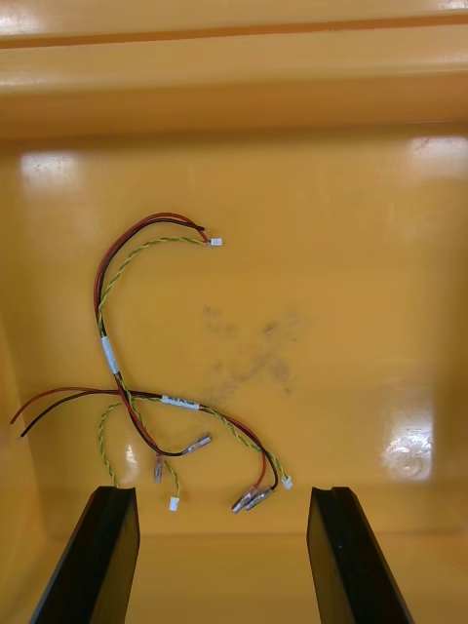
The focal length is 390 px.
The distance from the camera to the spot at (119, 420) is 10 inches.
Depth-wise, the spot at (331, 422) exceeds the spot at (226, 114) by 3 inches.
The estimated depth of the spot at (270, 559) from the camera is 10 inches.
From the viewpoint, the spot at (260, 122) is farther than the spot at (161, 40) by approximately 2 inches.
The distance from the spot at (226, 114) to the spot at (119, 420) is 7 inches.
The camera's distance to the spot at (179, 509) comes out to 10 inches.
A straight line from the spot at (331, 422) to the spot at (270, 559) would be 4 inches long.
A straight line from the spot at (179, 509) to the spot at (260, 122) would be 10 inches long.
